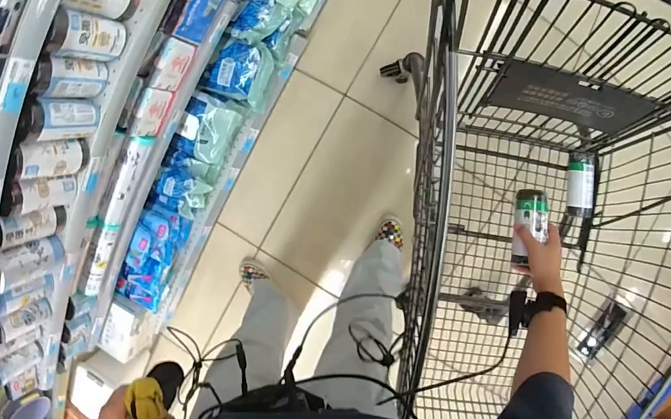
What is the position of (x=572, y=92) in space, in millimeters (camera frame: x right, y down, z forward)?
(355, -178, 491)

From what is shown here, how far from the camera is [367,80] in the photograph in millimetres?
1173

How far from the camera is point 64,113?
55.4cm

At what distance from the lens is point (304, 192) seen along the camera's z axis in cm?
128.4

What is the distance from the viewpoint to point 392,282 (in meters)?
1.220

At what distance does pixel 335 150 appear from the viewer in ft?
4.030

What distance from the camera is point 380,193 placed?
3.995 feet

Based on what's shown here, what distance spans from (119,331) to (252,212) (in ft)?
2.084

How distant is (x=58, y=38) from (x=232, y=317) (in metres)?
1.118

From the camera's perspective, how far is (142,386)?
440 mm

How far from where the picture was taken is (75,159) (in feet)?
2.044

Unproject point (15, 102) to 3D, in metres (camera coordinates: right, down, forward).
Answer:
(-0.441, -0.165, 0.406)

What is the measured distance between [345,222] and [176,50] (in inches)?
27.97

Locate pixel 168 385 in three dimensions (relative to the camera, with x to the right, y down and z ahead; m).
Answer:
(-0.268, 0.288, 0.556)

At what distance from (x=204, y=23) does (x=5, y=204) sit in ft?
1.894

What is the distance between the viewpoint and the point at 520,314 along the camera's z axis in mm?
574
